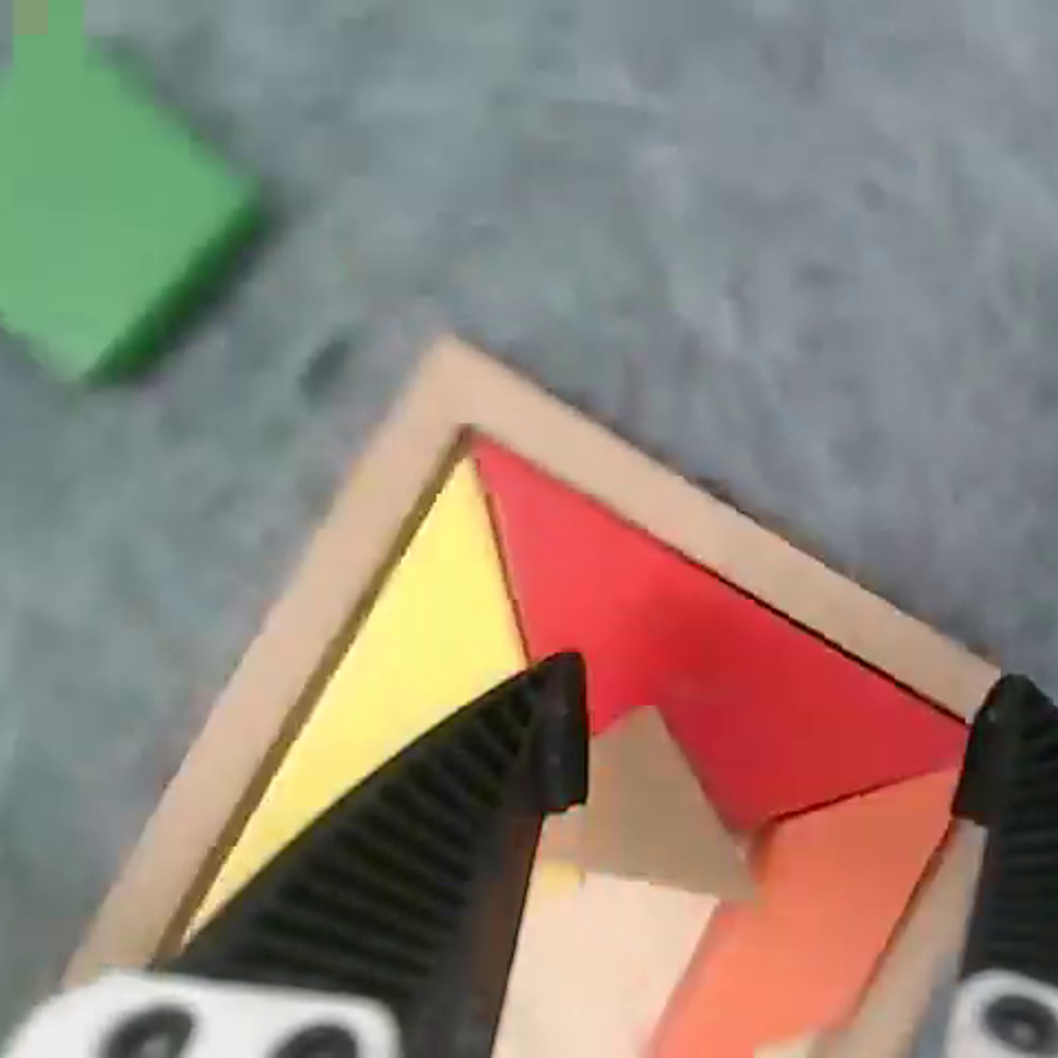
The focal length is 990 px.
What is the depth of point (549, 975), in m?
0.163
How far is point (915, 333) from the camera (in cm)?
16.8
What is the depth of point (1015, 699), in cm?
11.6
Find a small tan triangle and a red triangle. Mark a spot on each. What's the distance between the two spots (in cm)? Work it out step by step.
Small tan triangle: pixel (651, 825), depth ≈ 15.7 cm
Red triangle: pixel (783, 726), depth ≈ 15.8 cm
Difference in the image plane ≈ 2.6 cm
Depth difference = 15.8 − 15.7 = 0.1 cm
Total distance = √(difference in the image plane² + depth difference²) = √(2.6² + 0.1²) = 2.6 cm
